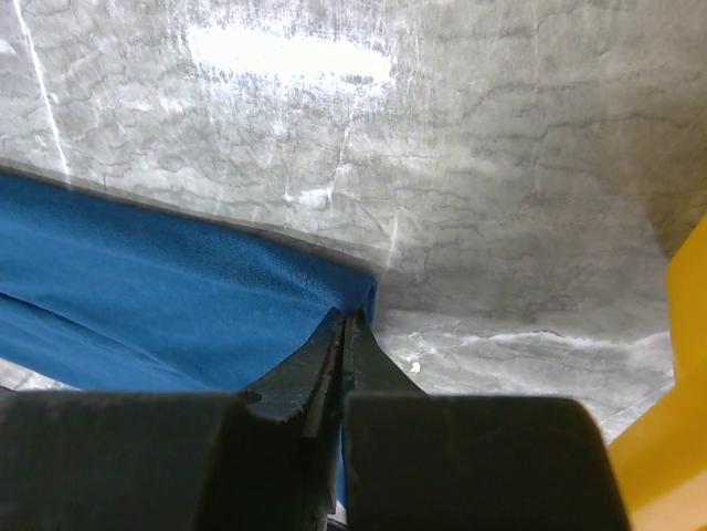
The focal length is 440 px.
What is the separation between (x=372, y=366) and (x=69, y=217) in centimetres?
14.4

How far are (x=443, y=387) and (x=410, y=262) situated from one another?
0.07 meters

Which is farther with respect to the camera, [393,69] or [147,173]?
[147,173]

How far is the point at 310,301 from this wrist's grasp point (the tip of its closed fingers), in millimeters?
15

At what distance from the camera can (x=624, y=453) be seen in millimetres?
70

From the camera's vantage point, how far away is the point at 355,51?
0.318 ft

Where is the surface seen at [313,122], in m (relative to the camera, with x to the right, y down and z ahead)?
(-0.013, -0.037, 0.113)

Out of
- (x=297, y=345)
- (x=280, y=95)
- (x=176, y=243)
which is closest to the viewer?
(x=280, y=95)

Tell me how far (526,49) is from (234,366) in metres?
0.18

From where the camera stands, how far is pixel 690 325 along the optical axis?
0.08 metres

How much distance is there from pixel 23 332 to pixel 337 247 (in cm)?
25.4

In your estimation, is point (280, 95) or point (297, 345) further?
point (297, 345)

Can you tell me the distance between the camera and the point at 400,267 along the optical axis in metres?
0.14

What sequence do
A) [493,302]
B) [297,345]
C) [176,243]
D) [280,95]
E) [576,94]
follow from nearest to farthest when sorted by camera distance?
[576,94] < [280,95] < [493,302] < [176,243] < [297,345]

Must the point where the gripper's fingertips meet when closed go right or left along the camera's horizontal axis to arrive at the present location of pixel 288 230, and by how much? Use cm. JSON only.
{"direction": "left", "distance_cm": 1.9}

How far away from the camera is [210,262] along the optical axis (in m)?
0.16

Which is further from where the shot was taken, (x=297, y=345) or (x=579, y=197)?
(x=297, y=345)

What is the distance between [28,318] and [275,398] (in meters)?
0.26

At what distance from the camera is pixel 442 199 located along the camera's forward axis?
11.6 cm

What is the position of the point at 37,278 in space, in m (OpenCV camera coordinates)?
(-0.166, 0.008, 0.218)

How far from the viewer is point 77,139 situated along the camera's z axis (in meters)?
0.15

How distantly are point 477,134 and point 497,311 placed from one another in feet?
0.20

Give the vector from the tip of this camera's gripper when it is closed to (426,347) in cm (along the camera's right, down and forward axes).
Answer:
(3.0, 1.3, 1.4)

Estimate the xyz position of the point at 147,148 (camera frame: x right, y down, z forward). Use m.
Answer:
(-0.070, -0.037, 0.140)

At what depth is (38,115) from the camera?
5.77 inches

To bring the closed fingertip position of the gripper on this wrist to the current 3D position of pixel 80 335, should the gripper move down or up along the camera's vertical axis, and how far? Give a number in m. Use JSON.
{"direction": "down", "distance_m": 0.023}

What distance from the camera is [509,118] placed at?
0.10 meters
